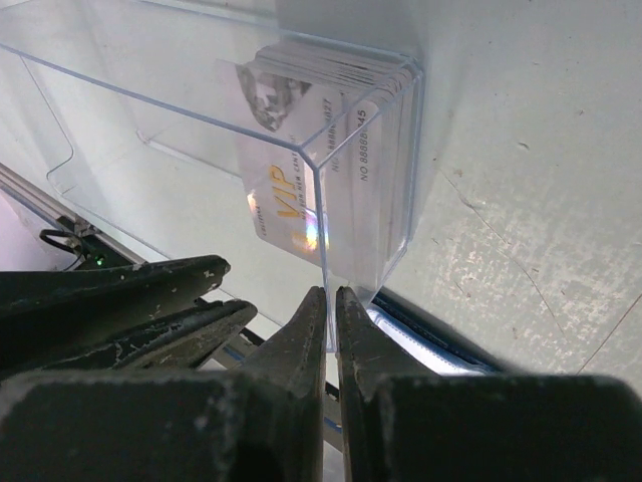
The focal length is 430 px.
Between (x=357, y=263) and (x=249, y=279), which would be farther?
(x=249, y=279)

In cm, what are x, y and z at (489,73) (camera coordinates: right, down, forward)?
(5.0, -5.0, 12.7)

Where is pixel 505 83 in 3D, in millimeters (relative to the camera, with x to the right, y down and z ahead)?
(55, -47, 126)

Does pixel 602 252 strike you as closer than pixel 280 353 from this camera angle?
No

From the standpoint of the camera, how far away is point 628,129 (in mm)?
113

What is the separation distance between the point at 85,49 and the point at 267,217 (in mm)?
166

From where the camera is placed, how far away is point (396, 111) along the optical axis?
13.5 cm

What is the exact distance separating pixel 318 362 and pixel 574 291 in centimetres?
12.0

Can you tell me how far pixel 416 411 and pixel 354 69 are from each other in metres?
0.126

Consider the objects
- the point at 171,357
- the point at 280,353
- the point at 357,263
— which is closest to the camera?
the point at 280,353

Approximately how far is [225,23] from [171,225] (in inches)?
8.12

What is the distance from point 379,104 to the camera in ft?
0.410

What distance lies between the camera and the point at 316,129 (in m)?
0.135

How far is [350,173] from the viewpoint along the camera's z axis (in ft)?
0.456

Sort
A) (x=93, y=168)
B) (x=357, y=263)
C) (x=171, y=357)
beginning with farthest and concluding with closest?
(x=93, y=168)
(x=357, y=263)
(x=171, y=357)

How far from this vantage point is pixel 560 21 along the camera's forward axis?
10.8 cm

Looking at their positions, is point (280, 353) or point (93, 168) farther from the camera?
point (93, 168)

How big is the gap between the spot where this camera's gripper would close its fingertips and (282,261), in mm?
131

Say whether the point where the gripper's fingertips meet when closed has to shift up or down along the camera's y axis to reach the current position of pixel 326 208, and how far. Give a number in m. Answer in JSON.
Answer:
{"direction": "up", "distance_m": 0.029}

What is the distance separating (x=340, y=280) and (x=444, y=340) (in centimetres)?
8.1

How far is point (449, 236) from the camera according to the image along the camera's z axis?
0.178 meters

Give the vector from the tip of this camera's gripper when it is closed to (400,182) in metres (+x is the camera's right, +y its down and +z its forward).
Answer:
(0.026, -0.040, 0.013)

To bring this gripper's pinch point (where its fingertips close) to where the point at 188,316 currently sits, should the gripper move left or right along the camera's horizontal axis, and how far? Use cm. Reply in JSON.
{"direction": "left", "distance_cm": 4.2}

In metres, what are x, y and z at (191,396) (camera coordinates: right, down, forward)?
(-0.010, 0.012, 0.034)

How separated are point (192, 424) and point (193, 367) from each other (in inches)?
4.50

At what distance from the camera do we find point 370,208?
0.489ft

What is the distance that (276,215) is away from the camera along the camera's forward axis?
7.23 inches
